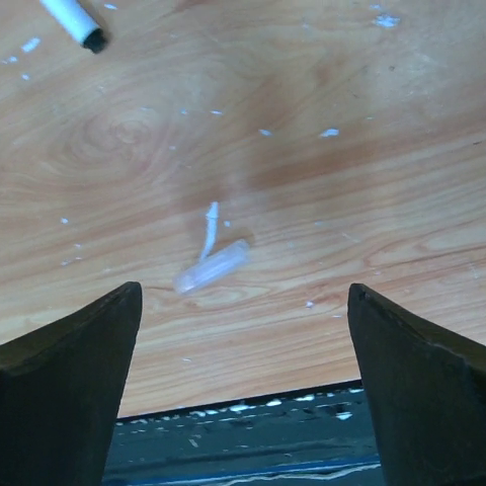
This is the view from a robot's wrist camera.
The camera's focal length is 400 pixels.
1. In the camera's view, which direction should the gripper travel to get farther from the white pen @ (x=69, y=19), left or right?
right
2. Which side edge of the frame is the white pen @ (x=69, y=19) farthest from: left or right?
right
